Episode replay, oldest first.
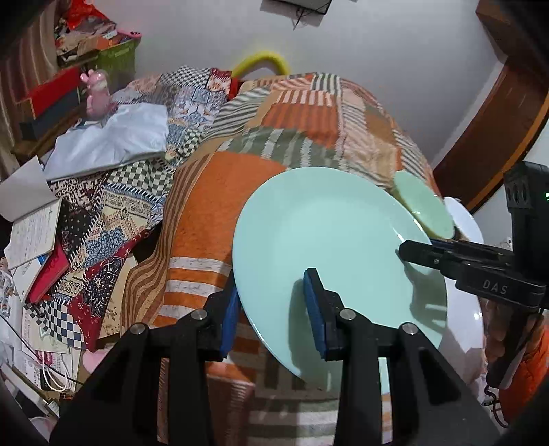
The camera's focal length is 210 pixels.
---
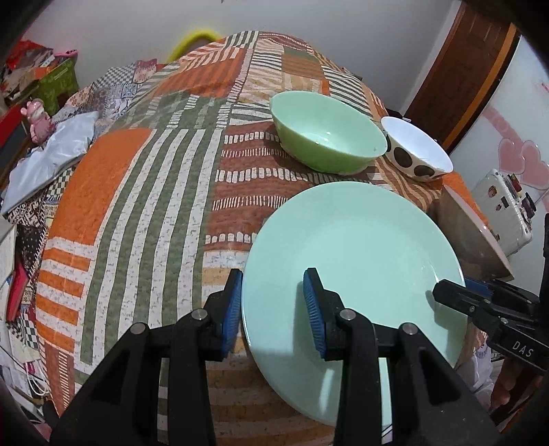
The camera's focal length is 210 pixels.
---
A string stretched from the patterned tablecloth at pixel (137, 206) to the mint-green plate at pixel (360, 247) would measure 19.3 centimetres.
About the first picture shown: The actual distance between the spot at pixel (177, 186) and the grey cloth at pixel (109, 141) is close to 33.5 centimetres.
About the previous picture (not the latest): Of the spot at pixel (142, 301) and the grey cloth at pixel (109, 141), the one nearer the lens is the spot at pixel (142, 301).
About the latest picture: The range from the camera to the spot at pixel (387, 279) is 13.7 centimetres.
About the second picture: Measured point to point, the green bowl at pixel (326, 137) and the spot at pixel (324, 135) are 0.4 centimetres apart.
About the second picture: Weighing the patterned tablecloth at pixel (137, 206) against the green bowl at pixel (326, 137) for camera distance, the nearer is the patterned tablecloth.
